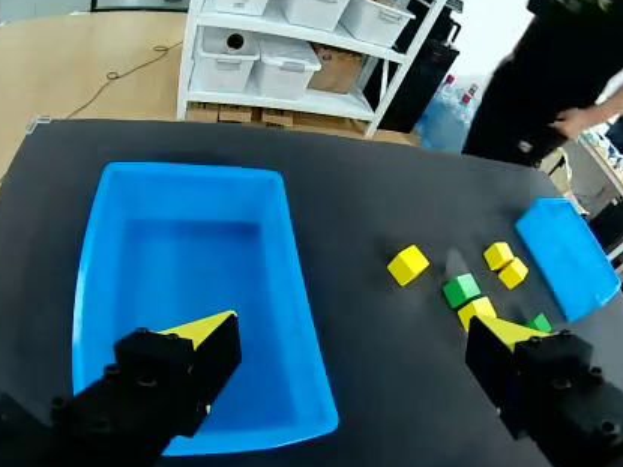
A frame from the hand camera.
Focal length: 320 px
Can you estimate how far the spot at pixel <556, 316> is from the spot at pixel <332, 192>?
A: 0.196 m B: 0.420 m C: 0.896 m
B
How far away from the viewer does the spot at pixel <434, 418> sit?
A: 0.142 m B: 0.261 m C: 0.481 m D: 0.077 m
B
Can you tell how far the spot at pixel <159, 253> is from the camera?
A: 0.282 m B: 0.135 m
A
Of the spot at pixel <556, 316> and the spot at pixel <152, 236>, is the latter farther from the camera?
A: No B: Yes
A
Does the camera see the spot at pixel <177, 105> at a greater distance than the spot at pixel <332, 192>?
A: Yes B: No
A
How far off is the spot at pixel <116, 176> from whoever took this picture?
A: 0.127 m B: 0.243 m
B
